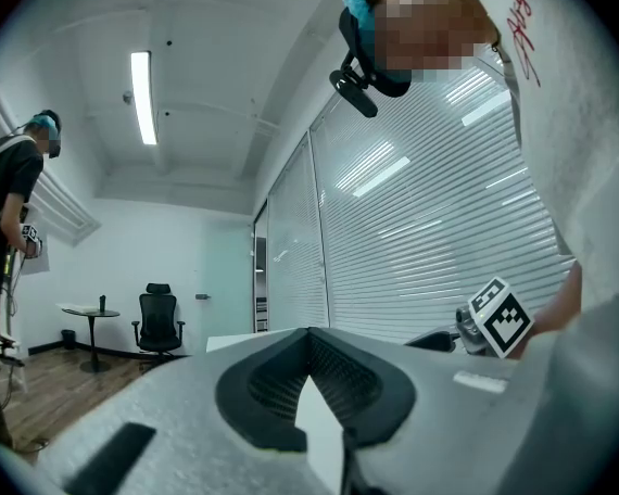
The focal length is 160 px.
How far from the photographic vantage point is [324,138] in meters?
1.130

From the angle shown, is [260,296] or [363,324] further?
[260,296]

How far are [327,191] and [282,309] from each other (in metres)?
1.069

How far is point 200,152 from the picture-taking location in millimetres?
2499

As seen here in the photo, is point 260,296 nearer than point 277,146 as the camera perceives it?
No

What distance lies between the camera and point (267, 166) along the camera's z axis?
2.530 m

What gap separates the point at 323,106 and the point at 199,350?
3443 millimetres

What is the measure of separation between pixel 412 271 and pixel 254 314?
265.5 cm

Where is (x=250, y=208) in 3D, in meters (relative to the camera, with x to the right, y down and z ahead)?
(-1.195, -0.785, 3.157)

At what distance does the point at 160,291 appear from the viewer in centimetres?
187.4

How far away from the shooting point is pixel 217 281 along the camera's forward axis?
8.070ft

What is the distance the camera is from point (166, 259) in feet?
6.978

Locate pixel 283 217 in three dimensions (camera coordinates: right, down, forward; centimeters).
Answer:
(-25.5, -30.2, 161.9)

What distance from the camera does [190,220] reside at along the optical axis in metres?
2.496

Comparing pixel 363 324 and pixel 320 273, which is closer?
pixel 363 324

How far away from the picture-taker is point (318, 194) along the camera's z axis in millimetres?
1098

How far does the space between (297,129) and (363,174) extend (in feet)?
4.233

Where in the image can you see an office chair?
(156, 317)
